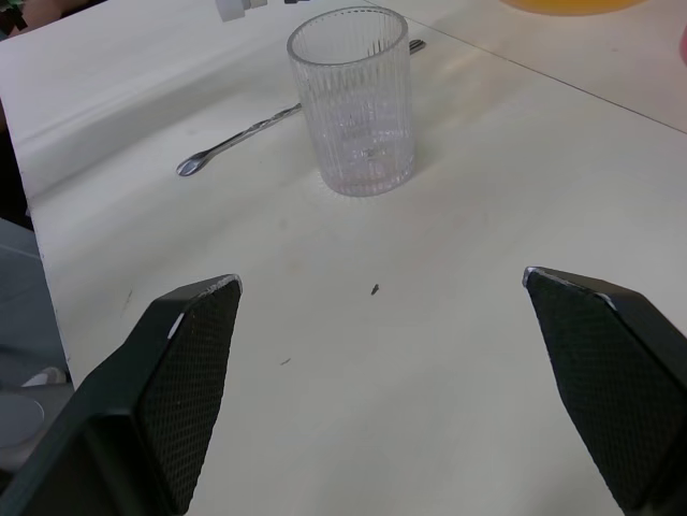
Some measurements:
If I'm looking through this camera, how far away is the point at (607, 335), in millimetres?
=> About 72 millimetres from the camera.
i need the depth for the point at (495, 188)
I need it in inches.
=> 10.9 inches from the camera.
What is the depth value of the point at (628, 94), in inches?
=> That's 12.3 inches.
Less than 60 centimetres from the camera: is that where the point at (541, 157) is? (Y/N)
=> Y
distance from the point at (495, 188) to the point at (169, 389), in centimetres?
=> 25.5 centimetres
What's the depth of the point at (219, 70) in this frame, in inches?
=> I'd estimate 17.1 inches.
